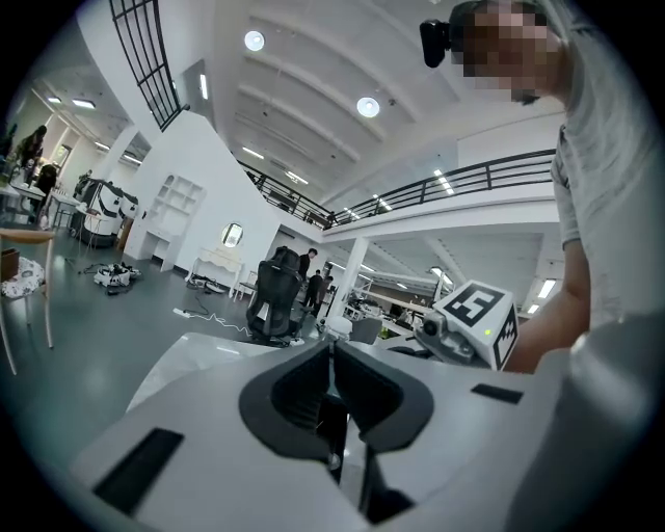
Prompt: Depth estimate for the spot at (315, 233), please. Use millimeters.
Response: 5601

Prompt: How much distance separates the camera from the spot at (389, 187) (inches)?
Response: 227.8

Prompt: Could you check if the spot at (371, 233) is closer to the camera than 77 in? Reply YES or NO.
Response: NO.

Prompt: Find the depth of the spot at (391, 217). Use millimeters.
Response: 3027

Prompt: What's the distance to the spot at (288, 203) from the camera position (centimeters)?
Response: 546.5

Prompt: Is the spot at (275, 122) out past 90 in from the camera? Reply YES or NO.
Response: YES.

